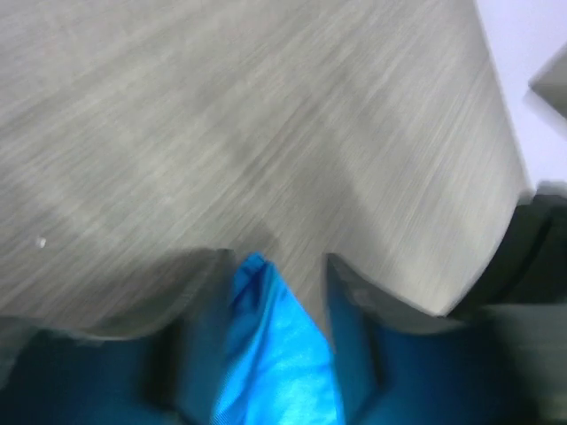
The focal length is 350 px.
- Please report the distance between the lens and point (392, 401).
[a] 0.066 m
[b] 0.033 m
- a
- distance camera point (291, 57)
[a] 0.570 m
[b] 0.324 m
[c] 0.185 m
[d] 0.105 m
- c
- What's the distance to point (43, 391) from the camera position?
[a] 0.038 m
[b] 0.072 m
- a
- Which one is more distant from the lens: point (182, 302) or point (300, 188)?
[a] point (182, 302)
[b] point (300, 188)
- b
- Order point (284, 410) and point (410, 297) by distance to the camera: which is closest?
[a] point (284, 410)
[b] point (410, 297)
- a
